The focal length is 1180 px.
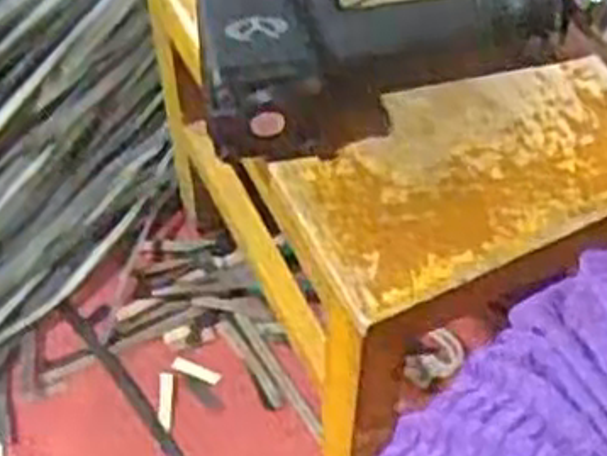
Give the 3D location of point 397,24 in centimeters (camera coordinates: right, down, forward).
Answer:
(4.9, -10.5, 60.5)

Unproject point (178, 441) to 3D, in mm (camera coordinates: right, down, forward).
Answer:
(-84, 145, 820)

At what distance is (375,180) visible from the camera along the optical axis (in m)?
0.591

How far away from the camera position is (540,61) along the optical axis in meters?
0.638

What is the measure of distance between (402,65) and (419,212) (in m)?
0.082

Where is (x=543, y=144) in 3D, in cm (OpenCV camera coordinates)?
(12.5, -4.3, 60.9)

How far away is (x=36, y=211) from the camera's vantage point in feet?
2.855

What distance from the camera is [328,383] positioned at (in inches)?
27.56

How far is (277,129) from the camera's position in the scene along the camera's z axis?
583 mm

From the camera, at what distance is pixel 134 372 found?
2.765 feet

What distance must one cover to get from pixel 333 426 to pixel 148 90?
0.999 ft

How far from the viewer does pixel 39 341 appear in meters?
0.840

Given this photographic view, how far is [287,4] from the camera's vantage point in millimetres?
587

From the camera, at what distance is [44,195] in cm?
87.0
